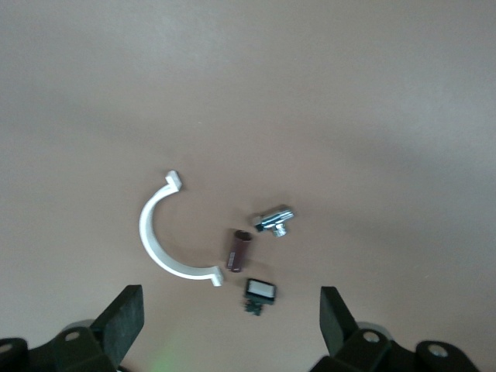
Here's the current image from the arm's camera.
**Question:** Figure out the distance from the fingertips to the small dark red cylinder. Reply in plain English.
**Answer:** Roughly 292mm.

